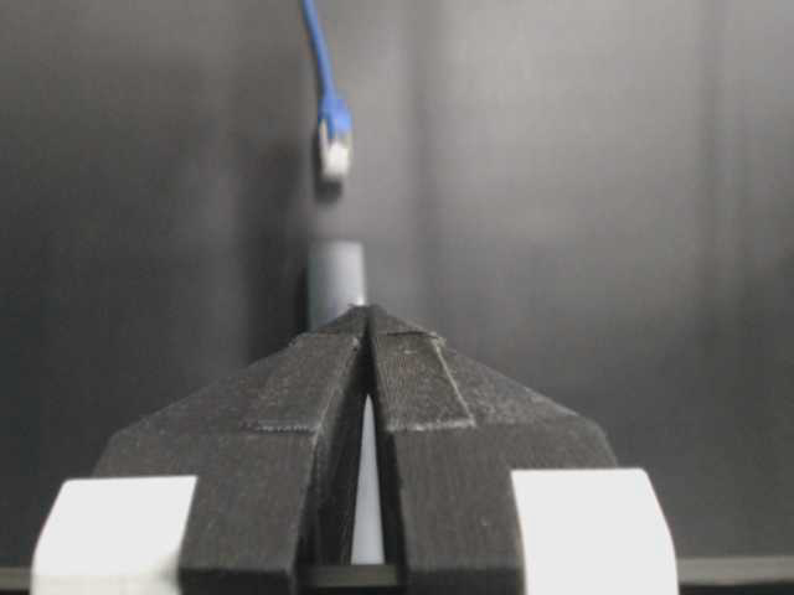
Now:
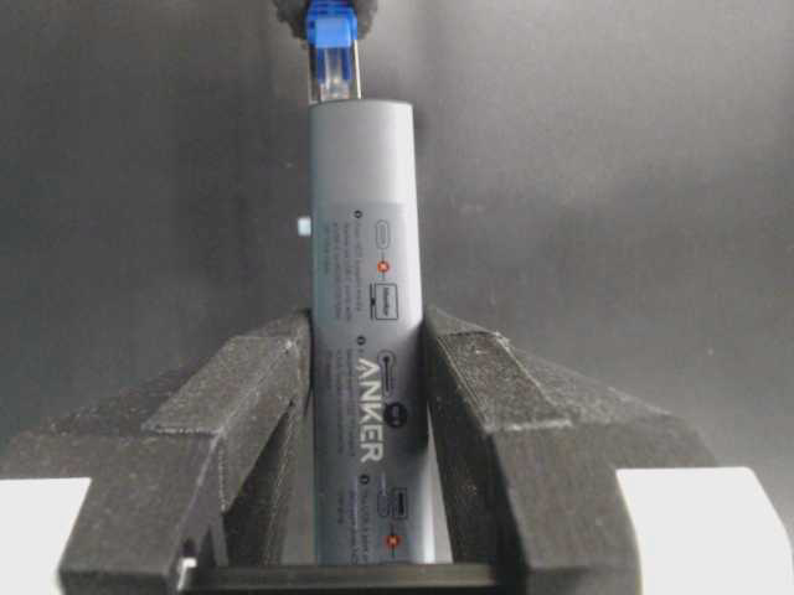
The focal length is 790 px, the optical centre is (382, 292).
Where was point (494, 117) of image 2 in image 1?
[479, 163]
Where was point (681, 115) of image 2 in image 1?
[623, 166]
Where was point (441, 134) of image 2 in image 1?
[438, 173]
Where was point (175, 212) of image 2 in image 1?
[230, 220]
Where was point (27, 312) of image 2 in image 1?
[104, 290]
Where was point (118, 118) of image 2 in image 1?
[191, 151]
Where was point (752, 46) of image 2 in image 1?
[672, 120]
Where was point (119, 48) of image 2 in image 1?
[196, 104]
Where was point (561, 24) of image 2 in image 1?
[527, 101]
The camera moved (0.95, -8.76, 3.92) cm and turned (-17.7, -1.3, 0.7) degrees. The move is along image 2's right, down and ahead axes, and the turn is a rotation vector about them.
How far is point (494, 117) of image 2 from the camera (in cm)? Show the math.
Same point in image 1: (479, 163)
Lens distortion: small
Corrected for the turn = (479, 163) rotated by (17.7, 1.3, -0.7) degrees = (506, -113)
Parallax in y = -113 - 117 = -230 px
Pixels from centre = -113 - 292 = -405 px
Depth = (focal length * move down - pixels from centre * move ahead) / parallax = (790 * (-8.76) - (-405) * 3.92) / (-230) = (-6920.4 - (-1587.6)) / (-230) = -5332.8 / (-230) = 23.2 cm
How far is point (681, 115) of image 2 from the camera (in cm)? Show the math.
Same point in image 1: (623, 166)
Lens distortion: small
Corrected for the turn = (623, 166) rotated by (17.7, 1.3, -0.7) degrees = (667, -112)
Parallax in y = -112 - 115 = -227 px
Pixels from centre = -112 - 292 = -404 px
Depth = (focal length * move down - pixels from centre * move ahead) / parallax = (790 * (-8.76) - (-404) * 3.92) / (-227) = (-6920.4 - (-1583.68)) / (-227) = -5336.72 / (-227) = 23.5 cm
